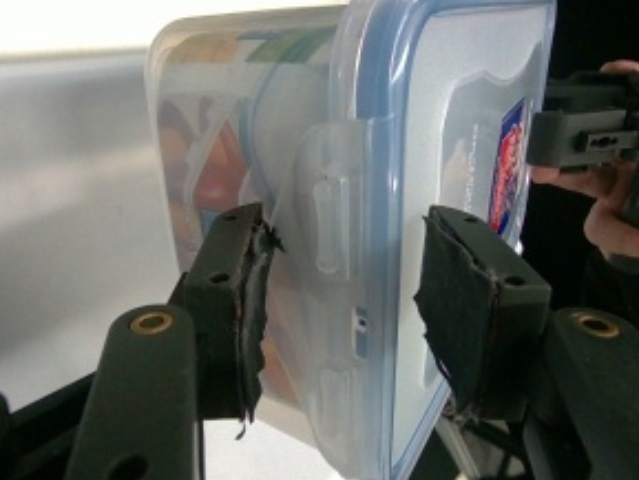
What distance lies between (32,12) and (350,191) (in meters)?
0.153

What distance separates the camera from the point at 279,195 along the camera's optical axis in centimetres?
10.1

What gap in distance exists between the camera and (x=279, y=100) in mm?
95

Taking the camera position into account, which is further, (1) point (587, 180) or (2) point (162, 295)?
(1) point (587, 180)

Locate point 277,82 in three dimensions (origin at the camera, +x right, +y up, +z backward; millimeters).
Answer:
(-8, 31, -94)

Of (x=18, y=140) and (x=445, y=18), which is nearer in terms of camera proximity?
(x=445, y=18)

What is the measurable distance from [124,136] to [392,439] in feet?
0.513

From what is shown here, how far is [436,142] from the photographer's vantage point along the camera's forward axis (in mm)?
121

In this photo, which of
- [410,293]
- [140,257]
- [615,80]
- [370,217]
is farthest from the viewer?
[615,80]

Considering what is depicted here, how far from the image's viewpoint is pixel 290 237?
0.341 ft

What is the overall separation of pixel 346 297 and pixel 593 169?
0.795 feet

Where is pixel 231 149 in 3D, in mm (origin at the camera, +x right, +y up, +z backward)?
(-20, 20, -106)

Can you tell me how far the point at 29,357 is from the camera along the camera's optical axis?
144 millimetres

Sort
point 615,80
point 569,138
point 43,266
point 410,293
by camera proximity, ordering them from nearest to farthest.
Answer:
point 410,293, point 43,266, point 569,138, point 615,80

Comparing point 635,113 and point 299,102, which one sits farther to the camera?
point 635,113

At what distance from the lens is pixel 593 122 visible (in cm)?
20.7

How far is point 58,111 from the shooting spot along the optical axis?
6.99 inches

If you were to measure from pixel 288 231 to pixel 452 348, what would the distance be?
0.133 ft

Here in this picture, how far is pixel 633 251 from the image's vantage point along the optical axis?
0.266 m

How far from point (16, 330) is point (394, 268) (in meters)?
0.120

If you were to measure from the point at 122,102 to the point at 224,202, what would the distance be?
0.114 meters

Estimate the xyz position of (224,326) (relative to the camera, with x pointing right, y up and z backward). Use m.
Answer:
(-0.015, -0.014, -0.076)

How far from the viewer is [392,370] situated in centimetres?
10.4
